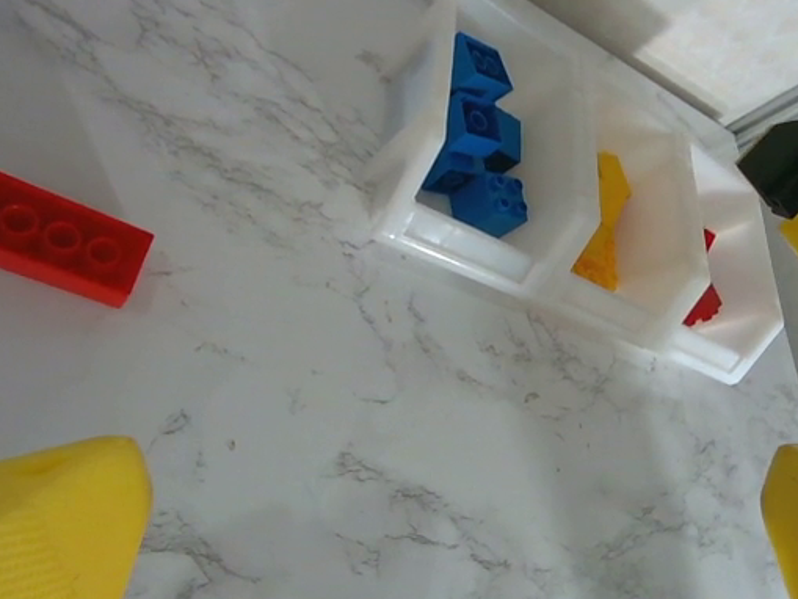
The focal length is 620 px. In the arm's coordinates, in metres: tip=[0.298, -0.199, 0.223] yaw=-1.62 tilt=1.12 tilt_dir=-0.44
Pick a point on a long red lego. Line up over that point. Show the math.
Long red lego: at (52, 237)
Spot straight below the gripper: (127, 537)
Offset right in the picture ~ -0.058 m
Offset up in the picture ~ 0.109 m
Picture right, in the arm's axes = (cos(yaw), sin(yaw)) = (cos(-1.62), sin(-1.62)) = (-0.049, -0.999)
Picture up, in the arm's axes = (-sin(yaw), cos(yaw)) = (0.999, -0.049)
Move = offset right * picture right + offset up * picture up = -0.058 * (-0.049, -0.999) + 0.109 * (0.999, -0.049) = (0.112, 0.053) m
New position = tip + move = (0.298, -0.199) + (0.112, 0.053) = (0.410, -0.146) m
Distance to move = sqrt(0.112**2 + 0.053**2) = 0.124 m
Lined up before moving (within 0.02 m)? 0.124 >= 0.02, so no
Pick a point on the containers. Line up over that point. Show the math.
Containers: at (420, 229)
Spot straight below the gripper: (127, 537)
Offset right in the picture ~ 0.108 m
Offset up in the picture ~ 0.167 m
Picture right, in the arm's axes = (cos(yaw), sin(yaw)) = (cos(-1.62), sin(-1.62)) = (-0.049, -0.999)
Picture up, in the arm's axes = (-sin(yaw), cos(yaw)) = (0.999, -0.049)
Move = offset right * picture right + offset up * picture up = 0.108 * (-0.049, -0.999) + 0.167 * (0.999, -0.049) = (0.162, -0.116) m
New position = tip + move = (0.298, -0.199) + (0.162, -0.116) = (0.460, -0.315) m
Distance to move = sqrt(0.162**2 + (-0.116)**2) = 0.199 m
Lined up before moving (within 0.02 m)? 0.199 >= 0.02, so no
